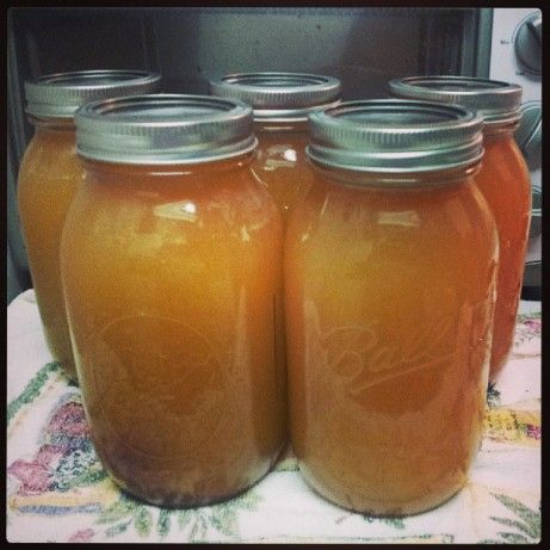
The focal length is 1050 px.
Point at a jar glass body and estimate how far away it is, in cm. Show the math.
Location: (177, 325)
Edge pixels: (162, 167), (193, 504)
Size in the image = sqrt((193 - 162)**2 + (504 - 167)**2) = 338 px
Actual size ~ 18.7 cm
Distance from the camera = focal length * actual size / size in the image = 1050 * 18.7 / 338 = 58.1 cm
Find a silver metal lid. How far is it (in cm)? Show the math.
Location: (164, 130)
Edge pixels: (78, 130), (252, 128)
Size in the image = sqrt((252 - 78)**2 + (130 - 128)**2) = 174 px
Actual size ~ 9.1 cm
Distance from the camera = focal length * actual size / size in the image = 1050 * 9.1 / 174 = 54.9 cm
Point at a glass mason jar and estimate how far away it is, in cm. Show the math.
Location: (389, 304)
Edge pixels: (382, 512), (396, 100)
Size in the image = sqrt((396 - 382)**2 + (512 - 100)**2) = 412 px
Actual size ~ 22.2 cm
Distance from the camera = focal length * actual size / size in the image = 1050 * 22.2 / 412 = 56.6 cm
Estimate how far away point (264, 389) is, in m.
0.616
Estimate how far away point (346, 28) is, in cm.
77.0
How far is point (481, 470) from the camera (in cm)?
63.2
